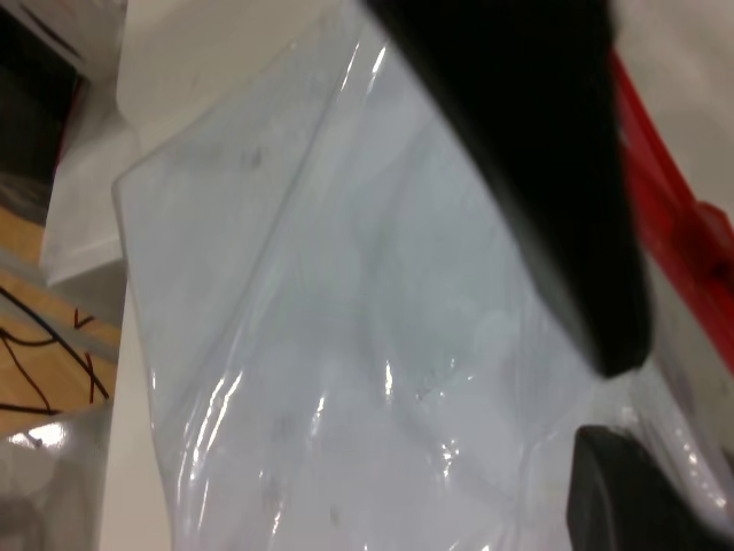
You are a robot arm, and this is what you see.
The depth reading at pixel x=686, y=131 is 22.9 cm.
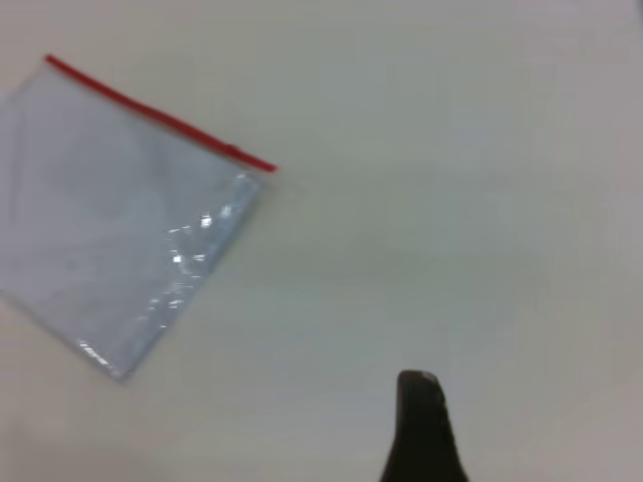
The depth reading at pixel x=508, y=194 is 56.1 cm.
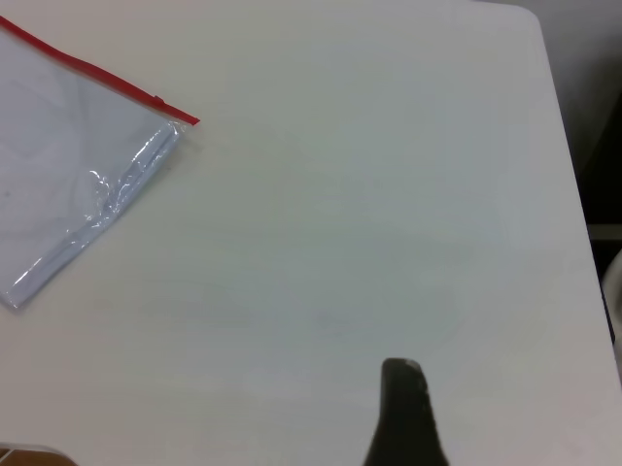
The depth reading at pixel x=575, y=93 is 95.8 cm.
